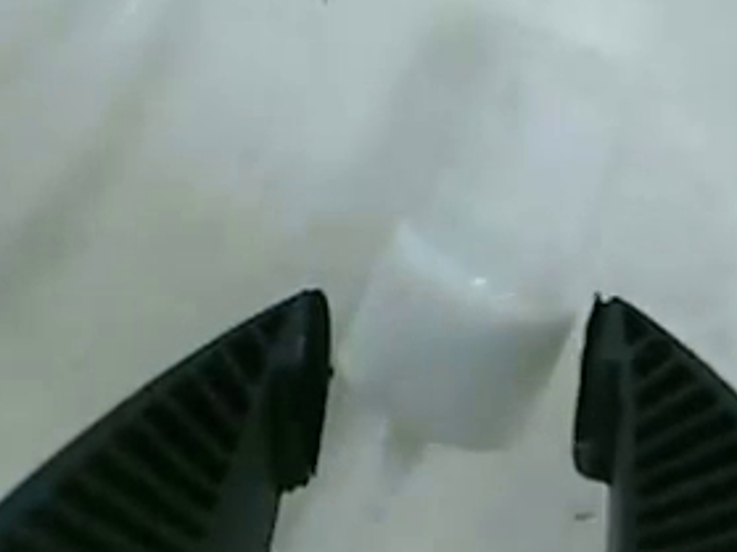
* **true distance the point at (120,67) to the point at (59,262):** 1.1 inches.
* **the point at (331,19) z distance from camera:** 5.4 inches.
* **Euclidean distance the point at (328,394) to the point at (719,22):** 2.6 inches.
* **the point at (59,262) distance from viewpoint:** 6.0 inches.
* **range the point at (191,170) to the point at (59,315):** 1.1 inches.
* **the point at (191,170) depth value:** 5.7 inches.
* **camera depth of the point at (719,22):** 5.3 inches.
* **sensor-to-point at (328,394) distance:** 6.1 inches.
